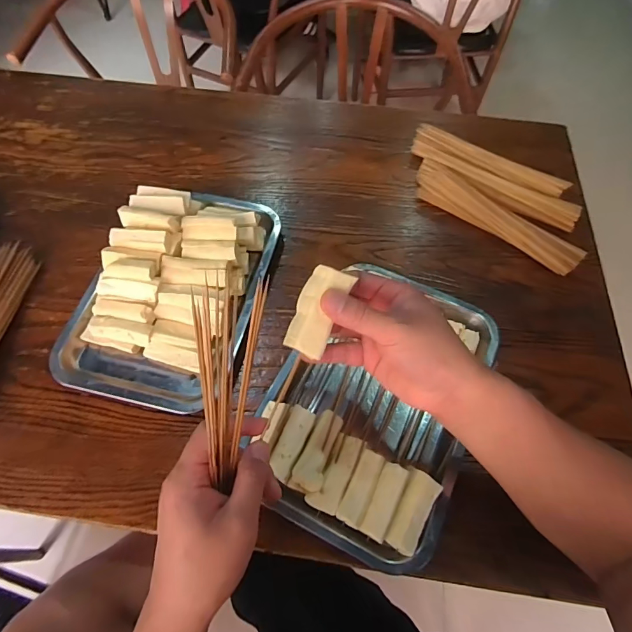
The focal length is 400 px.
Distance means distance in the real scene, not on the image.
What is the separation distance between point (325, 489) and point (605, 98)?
2409 mm

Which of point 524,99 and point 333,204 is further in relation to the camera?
point 524,99

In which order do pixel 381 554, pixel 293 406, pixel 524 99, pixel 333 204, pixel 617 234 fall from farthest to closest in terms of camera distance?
pixel 524 99
pixel 617 234
pixel 333 204
pixel 293 406
pixel 381 554

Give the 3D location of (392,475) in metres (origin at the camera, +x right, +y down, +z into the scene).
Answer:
(0.075, 0.157, 0.394)

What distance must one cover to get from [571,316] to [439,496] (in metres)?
0.289

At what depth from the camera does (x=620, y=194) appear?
5.990ft

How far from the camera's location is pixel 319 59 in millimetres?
1595

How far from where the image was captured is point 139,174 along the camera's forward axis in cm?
63.1

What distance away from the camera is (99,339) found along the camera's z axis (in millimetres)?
479

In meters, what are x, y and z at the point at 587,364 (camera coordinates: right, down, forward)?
(0.322, 0.058, 0.477)

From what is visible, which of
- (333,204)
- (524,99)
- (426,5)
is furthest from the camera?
(524,99)

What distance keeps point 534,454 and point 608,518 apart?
0.070 meters

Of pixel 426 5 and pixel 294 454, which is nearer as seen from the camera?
pixel 294 454

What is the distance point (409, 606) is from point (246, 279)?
90.6 cm

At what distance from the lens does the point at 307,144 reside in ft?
2.270

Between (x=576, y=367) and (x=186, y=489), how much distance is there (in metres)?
0.452

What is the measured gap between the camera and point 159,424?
0.451 meters

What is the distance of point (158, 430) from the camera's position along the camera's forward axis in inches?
17.63

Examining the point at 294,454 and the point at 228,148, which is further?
the point at 228,148

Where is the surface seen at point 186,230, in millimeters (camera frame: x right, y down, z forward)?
(-167, -110, 519)

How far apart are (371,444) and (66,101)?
2.542ft

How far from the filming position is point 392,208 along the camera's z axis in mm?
604

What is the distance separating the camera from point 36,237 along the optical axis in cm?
57.8
